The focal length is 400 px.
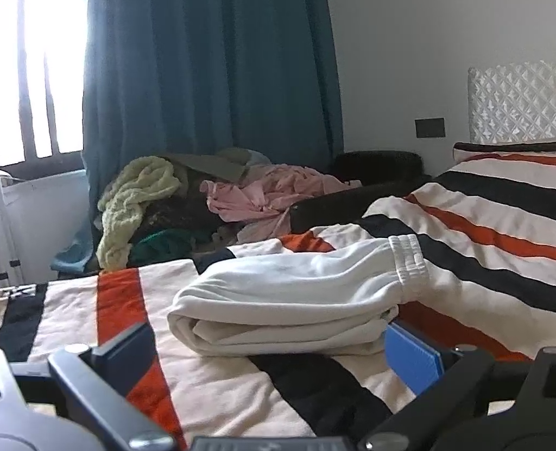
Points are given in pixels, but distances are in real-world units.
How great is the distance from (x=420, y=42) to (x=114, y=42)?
1.423 meters

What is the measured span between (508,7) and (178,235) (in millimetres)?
1533

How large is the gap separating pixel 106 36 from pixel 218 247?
3.807ft

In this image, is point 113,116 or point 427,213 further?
point 113,116

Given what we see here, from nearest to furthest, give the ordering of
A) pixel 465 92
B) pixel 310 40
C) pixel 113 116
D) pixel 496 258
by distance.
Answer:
pixel 496 258
pixel 465 92
pixel 113 116
pixel 310 40

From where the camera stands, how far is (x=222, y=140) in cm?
201.3

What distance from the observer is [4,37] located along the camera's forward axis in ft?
5.245

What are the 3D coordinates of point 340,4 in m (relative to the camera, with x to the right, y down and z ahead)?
(0.356, -1.260, 2.048)

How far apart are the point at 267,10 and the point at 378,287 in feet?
6.525

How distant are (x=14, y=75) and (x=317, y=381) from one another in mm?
2106

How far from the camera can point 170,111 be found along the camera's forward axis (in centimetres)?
186.6

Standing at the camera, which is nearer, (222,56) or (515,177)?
(515,177)

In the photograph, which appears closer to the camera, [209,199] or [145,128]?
[209,199]

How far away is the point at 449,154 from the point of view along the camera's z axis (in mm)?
1661

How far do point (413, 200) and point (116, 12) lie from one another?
1597 mm

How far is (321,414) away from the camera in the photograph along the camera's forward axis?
0.372 m

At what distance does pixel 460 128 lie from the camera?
5.158ft

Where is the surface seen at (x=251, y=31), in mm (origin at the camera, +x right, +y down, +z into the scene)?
(-141, -1044, 1997)

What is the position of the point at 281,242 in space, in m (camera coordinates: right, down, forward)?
(0.008, 0.037, 0.928)

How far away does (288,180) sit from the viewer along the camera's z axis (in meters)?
1.683

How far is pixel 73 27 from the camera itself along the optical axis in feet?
5.709

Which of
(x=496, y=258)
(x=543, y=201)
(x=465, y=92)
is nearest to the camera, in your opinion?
(x=496, y=258)

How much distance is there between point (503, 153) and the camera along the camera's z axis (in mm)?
1180
